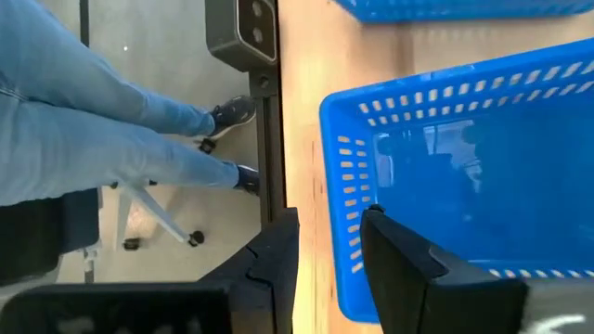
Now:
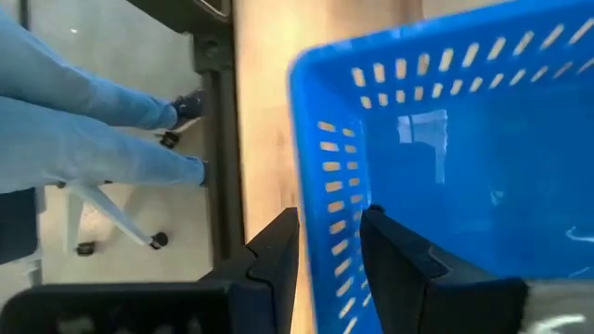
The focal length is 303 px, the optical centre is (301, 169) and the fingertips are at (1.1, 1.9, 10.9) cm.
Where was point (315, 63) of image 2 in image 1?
[338, 101]
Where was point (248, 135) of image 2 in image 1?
[289, 144]
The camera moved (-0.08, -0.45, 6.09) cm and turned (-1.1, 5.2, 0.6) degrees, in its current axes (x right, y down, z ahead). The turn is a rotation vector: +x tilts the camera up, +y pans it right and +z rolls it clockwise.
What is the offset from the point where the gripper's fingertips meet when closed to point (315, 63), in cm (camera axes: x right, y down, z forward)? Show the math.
In image 1: (338, 101)
Lens distortion: small
Without the rotation = (338, 101) rotated by (1.1, -5.2, -0.6) degrees = (310, 95)
Shift in y = 95 - 63 = 32 px
Pixels from centre = 95 - 169 = -74 px
Depth = (focal length * move down - pixels from centre * move ahead) / shift = (303 * (-0.45) - (-74) * 6.09) / 32 = (-136.35 - (-450.66)) / 32 = 314.31 / 32 = 9.8 cm
Right of the camera = (x - centre x) * depth / focal length = (315 - 301) * 9.8 / 303 = 0.5 cm
Down from the camera = (y - centre y) * depth / focal length = (63 - 169) * 9.8 / 303 = -3.4 cm
Offset = (right, down, depth) - fingertips = (0.5, -3.4, 9.8) - (1.1, 1.9, 10.9) = (-0.6, -5.3, -1.1) cm
Between the fingers? no
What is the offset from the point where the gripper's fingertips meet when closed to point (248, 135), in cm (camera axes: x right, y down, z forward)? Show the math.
In image 1: (289, 144)
Lens distortion: small
Without the rotation = (289, 144) rotated by (1.1, -5.2, -0.6) degrees = (261, 138)
Shift in x = 261 - 248 = 13 px
Pixels from centre = 261 - 301 = -40 px
Depth = (focal length * move right - pixels from centre * move ahead) / shift = (303 * (-0.08) - (-40) * 6.09) / 13 = (-24.24 - (-243.6)) / 13 = 219.36 / 13 = 16.9 cm
Right of the camera = (x - centre x) * depth / focal length = (248 - 301) * 16.9 / 303 = -3.0 cm
Down from the camera = (y - centre y) * depth / focal length = (135 - 169) * 16.9 / 303 = -1.9 cm
Offset = (right, down, depth) - fingertips = (-3.0, -1.9, 16.9) - (1.1, 1.9, 10.9) = (-4.1, -3.8, 6.0) cm
Between the fingers? no
